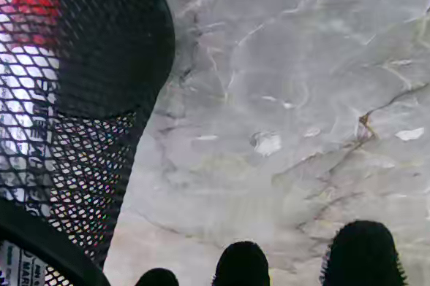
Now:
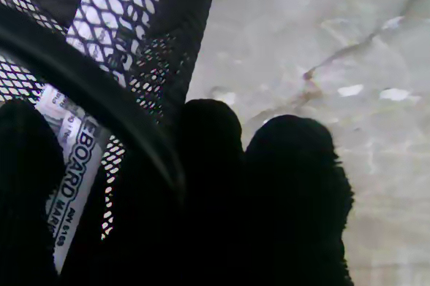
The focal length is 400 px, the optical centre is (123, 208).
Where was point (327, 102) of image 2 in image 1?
[383, 146]
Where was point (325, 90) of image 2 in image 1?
[382, 134]
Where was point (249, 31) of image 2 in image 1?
[301, 73]
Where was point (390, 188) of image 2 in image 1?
out of view
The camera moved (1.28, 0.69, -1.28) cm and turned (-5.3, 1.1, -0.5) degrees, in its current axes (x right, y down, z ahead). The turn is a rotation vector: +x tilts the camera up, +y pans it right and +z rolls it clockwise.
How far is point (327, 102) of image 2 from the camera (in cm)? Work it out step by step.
Match in image 1: (383, 146)
Lens distortion: small
Without the rotation = (383, 146) rotated by (5.3, -1.1, 0.5) degrees = (378, 111)
Disparity in x = 378 - 327 = 51 px
Pixels from centre = 378 - 123 = 255 px
Depth = (focal length × move right - pixels from centre × move ahead) / disparity = (400 × 1.28 - 255 × (-1.28)) / 51 = (512 - (-326.4)) / 51 = 838.4 / 51 = 16.4 cm
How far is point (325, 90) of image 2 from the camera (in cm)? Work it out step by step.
Match in image 1: (382, 134)
Lens distortion: small
Without the rotation = (382, 134) rotated by (5.3, -1.1, 0.5) degrees = (377, 98)
Disparity in x = 377 - 325 = 52 px
Pixels from centre = 377 - 123 = 254 px
Depth = (focal length × move right - pixels from centre × move ahead) / disparity = (400 × 1.28 - 254 × (-1.28)) / 52 = (512 - (-325.12)) / 52 = 837.12 / 52 = 16.1 cm
